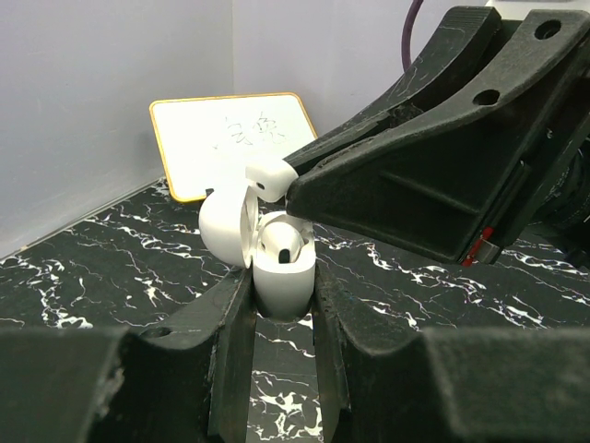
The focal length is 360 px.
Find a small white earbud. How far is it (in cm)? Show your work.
Location: (281, 240)
Edge pixels: (262, 233), (300, 252)
Apparent span = √((300 - 262)² + (252 - 233)²) = 42 px
Real span ≈ 1.4 cm
Depth = focal length · real span / apparent span = 360 · 1.4 / 42 = 12.0 cm
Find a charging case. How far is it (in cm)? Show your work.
Location: (232, 226)
Edge pixels: (233, 185), (311, 295)
Apparent span = √((311 - 233)² + (295 - 185)²) = 135 px
Real span ≈ 4.4 cm
Depth = focal length · real span / apparent span = 360 · 4.4 / 135 = 11.7 cm
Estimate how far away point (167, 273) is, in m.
0.47
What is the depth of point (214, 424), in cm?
6.9
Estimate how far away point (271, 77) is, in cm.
79.6
